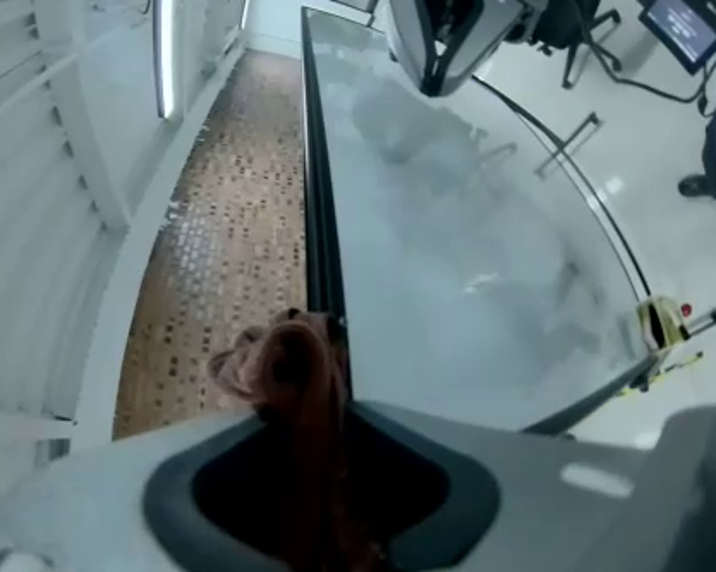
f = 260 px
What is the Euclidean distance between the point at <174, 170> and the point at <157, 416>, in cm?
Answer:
around 201.6 centimeters
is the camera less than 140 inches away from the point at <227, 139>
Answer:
yep
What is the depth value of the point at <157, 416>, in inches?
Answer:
around 42.7 inches
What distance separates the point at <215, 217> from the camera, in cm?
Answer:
around 185.0 centimeters
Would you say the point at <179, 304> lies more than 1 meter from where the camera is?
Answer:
yep
